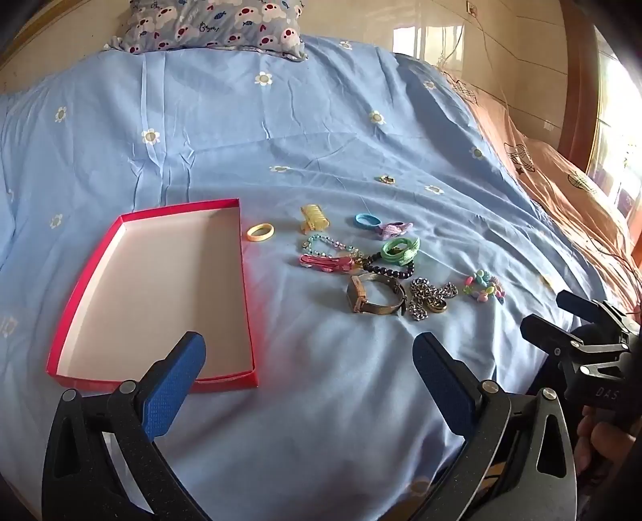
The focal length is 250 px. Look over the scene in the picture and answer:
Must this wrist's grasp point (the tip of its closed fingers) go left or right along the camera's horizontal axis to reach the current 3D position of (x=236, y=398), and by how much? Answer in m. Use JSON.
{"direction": "left", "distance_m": 0.055}

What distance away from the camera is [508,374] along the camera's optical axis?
6.56 inches

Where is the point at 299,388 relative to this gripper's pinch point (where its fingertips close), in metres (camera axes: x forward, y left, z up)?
(0.034, 0.007, -0.056)

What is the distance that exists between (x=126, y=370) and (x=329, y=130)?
2.083 feet

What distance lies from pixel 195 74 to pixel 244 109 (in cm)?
17.5

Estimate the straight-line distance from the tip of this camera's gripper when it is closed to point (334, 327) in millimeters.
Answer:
85

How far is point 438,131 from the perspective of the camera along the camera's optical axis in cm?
60.6

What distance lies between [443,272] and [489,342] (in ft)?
0.359

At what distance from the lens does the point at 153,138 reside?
43.4cm

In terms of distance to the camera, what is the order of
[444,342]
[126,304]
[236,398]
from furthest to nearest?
1. [126,304]
2. [444,342]
3. [236,398]

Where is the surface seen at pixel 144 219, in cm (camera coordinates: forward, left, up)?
(33.2, 26.7, 7.1)

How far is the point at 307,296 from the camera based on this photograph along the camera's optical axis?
242mm

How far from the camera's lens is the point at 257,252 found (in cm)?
30.2

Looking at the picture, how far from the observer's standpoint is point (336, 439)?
0.434 feet

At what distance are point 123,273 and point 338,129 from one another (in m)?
0.576

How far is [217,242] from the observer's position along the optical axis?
31.2 centimetres

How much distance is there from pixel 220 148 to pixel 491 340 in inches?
24.12

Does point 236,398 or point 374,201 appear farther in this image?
point 374,201

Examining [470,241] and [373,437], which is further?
[470,241]

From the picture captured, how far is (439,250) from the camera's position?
305 mm

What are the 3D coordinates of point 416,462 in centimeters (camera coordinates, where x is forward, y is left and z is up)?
(11.5, -7.2, -13.5)

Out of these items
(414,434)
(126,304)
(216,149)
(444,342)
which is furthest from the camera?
(216,149)

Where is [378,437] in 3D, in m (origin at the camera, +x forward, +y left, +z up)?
(0.132, -0.047, -0.117)

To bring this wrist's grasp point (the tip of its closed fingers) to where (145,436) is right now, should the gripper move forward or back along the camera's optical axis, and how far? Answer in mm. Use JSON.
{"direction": "back", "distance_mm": 88}

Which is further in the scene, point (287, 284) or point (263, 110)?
point (263, 110)

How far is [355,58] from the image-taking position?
56.4 cm

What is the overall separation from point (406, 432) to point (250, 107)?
0.674m
